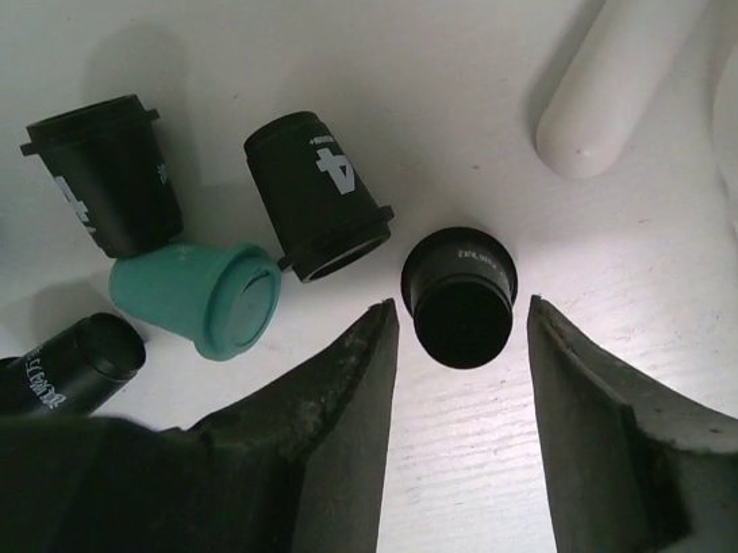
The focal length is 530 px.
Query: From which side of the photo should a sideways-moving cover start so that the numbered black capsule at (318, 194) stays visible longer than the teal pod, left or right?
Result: left
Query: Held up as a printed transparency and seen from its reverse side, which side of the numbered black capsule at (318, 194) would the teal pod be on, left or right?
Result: right
